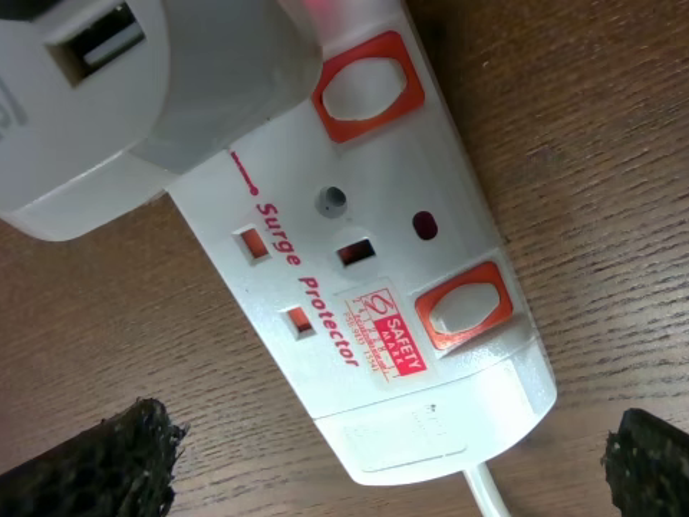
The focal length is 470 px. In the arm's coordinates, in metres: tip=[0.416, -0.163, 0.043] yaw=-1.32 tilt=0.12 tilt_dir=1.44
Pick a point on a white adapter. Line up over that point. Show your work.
White adapter: at (85, 101)
Spot straight below the gripper: (406, 361)
Offset right in the picture ≈ -0.044 m
Offset up in the picture ≈ 0.064 m
Picture right, in the arm's axes = (cos(yaw), sin(yaw)) = (cos(-1.32), sin(-1.32)) = (0.248, -0.969)
Picture up, in the arm's axes = (-sin(yaw), cos(yaw)) = (0.969, 0.248)
Move = offset right · picture right + offset up · picture up = -0.044 · (0.248, -0.969) + 0.064 · (0.969, 0.248) = (0.051, 0.059) m
Goal = tip + move = (0.416, -0.163) + (0.051, 0.059) = (0.467, -0.104) m
Length of the move = √(0.051² + 0.059²) = 0.078 m
Lined up already (within 0.02 m)? 0.078 ≥ 0.02, so no
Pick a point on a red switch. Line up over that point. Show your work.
Red switch: at (362, 89)
Spot straight below the gripper: (406, 361)
Offset right in the picture ≈ -0.011 m
Offset up in the picture ≈ 0.064 m
Picture right, in the arm's axes = (cos(yaw), sin(yaw)) = (cos(-1.32), sin(-1.32)) = (0.248, -0.969)
Picture up, in the arm's axes = (-sin(yaw), cos(yaw)) = (0.969, 0.248)
Move = offset right · picture right + offset up · picture up = -0.011 · (0.248, -0.969) + 0.064 · (0.969, 0.248) = (0.059, 0.027) m
Goal = tip + move = (0.416, -0.163) + (0.059, 0.027) = (0.475, -0.136) m
Length of the move = √(0.059² + 0.027²) = 0.065 m
Lined up already (within 0.02 m)? 0.065 ≥ 0.02, so no
